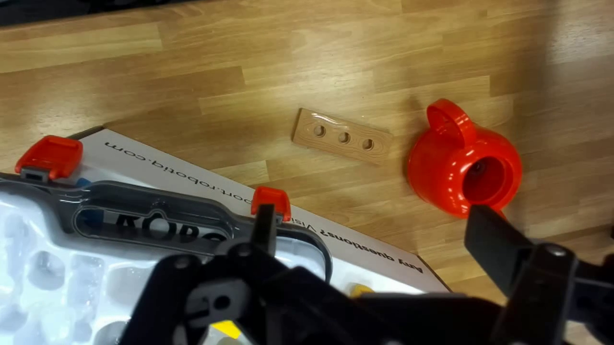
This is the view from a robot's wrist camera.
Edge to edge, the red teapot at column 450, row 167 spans 12.0cm.
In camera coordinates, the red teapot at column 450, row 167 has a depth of 36.6cm.
